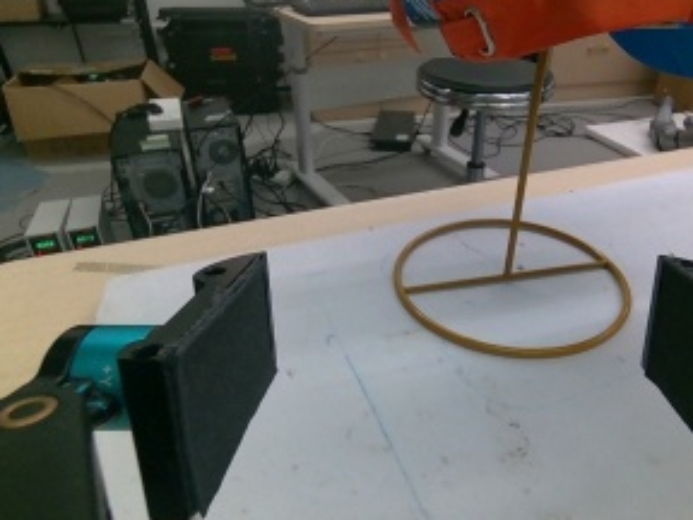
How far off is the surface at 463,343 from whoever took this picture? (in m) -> 0.306
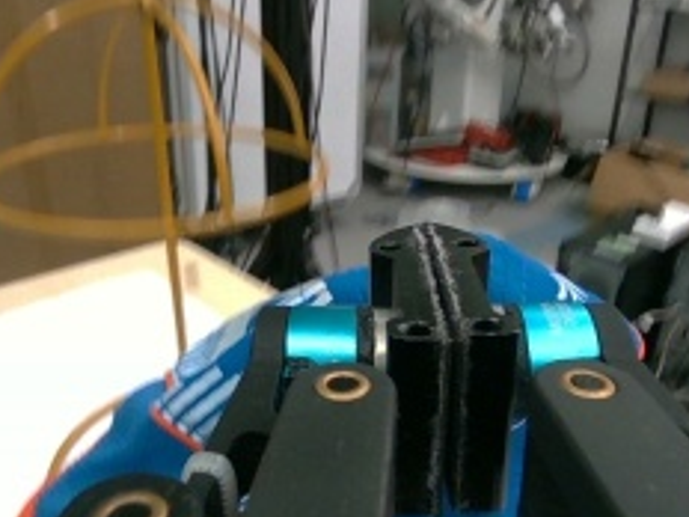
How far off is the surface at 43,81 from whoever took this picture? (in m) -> 1.795
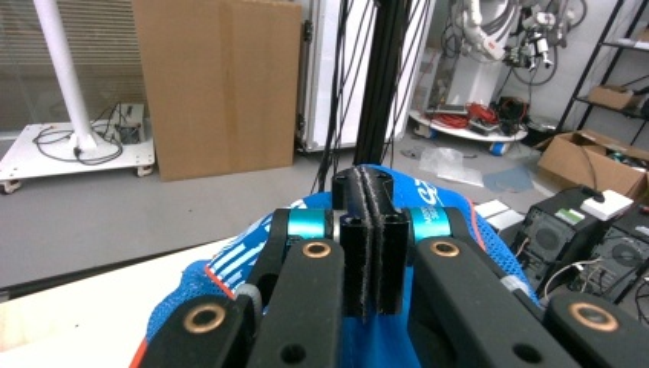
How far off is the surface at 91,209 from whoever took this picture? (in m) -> 1.562
